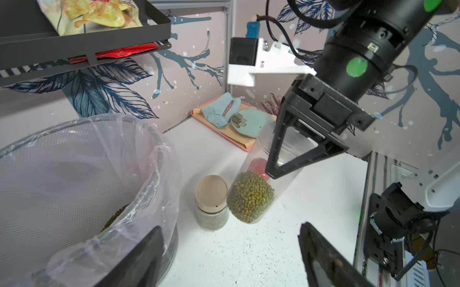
the bin at pixel (74, 124) side-to-side offset (m; use signs: + is left) ... +0.26
the beige-lidded jar at pixel (211, 198) left/right of gripper ... left
